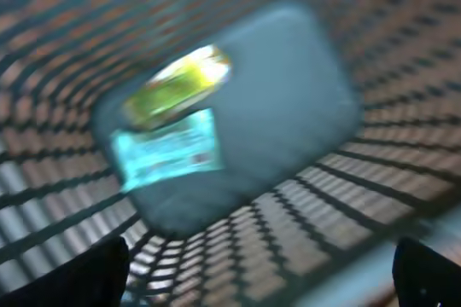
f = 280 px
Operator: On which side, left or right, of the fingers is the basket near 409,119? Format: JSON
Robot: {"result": "right"}
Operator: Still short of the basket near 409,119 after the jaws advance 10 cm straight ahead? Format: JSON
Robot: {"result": true}
